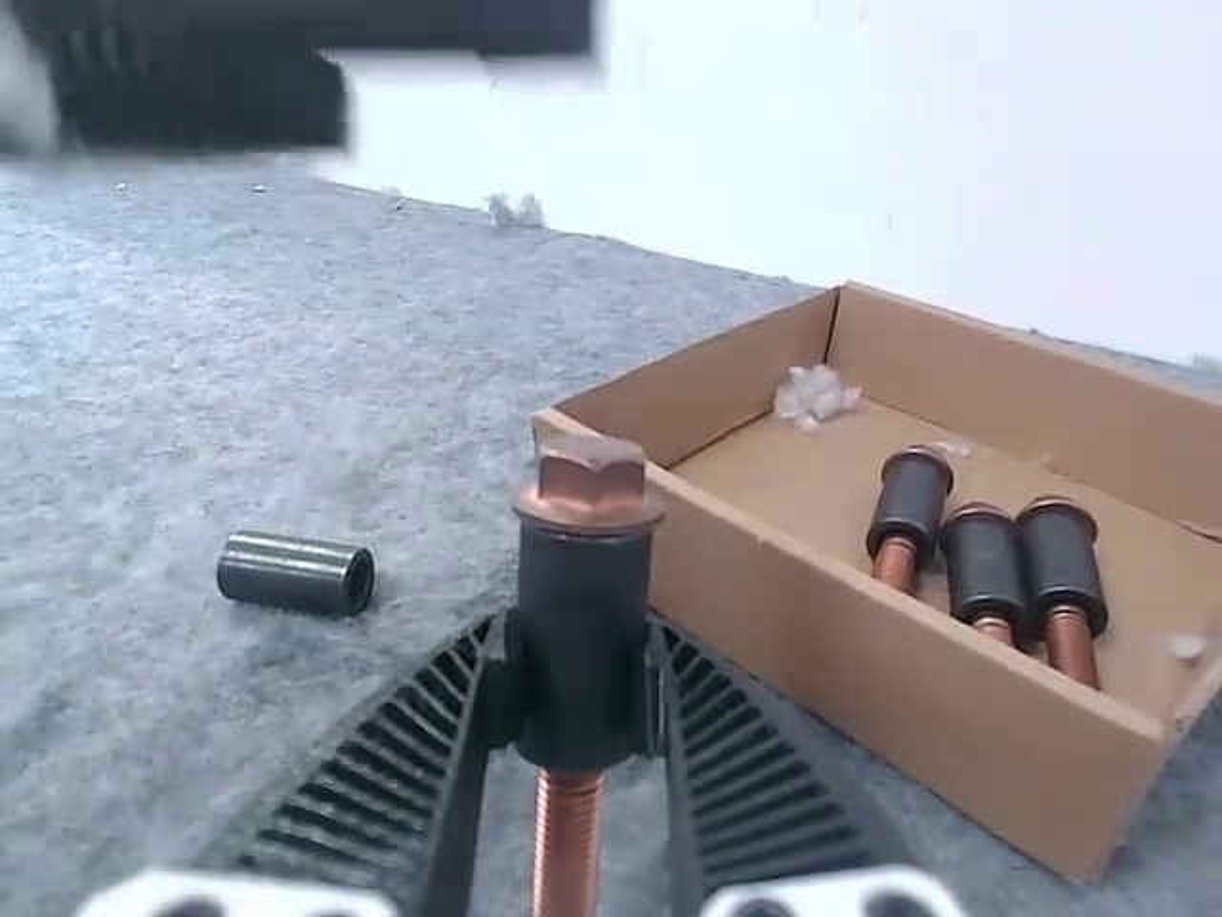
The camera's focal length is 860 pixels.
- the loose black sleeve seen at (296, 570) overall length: 35mm.
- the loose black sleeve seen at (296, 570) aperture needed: 18mm.
